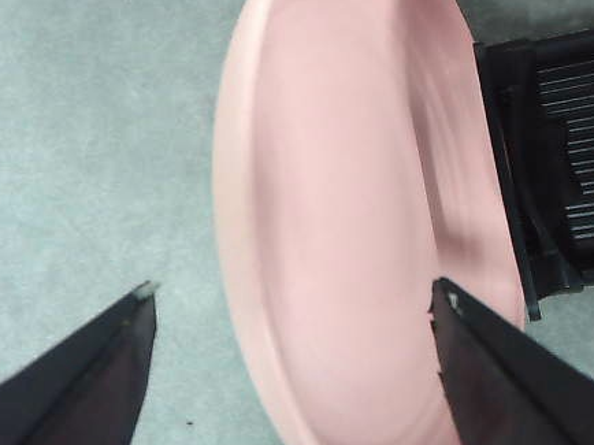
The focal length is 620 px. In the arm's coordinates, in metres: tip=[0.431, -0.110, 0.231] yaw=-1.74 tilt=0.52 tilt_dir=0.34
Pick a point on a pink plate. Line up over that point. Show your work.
Pink plate: at (346, 192)
Where the gripper would land: (377, 259)
Error right in the picture ≈ -0.008 m
Error up in the picture ≈ 0.024 m
Picture right, in the arm's axes = (cos(yaw), sin(yaw)) = (cos(-1.74), sin(-1.74)) = (-0.168, -0.986)
Picture up, in the arm's axes = (-sin(yaw), cos(yaw)) = (0.986, -0.168)
Move = error right × picture right + error up × picture up = -0.008 × (-0.168, -0.986) + 0.024 × (0.986, -0.168) = (0.025, 0.004) m
Goal = tip + move = (0.431, -0.110) + (0.025, 0.004) = (0.456, -0.106) m
Distance to move = √(0.025² + 0.004²) = 0.025 m
Lined up before the move (within 0.02 m)? 0.025 ≥ 0.02, so no
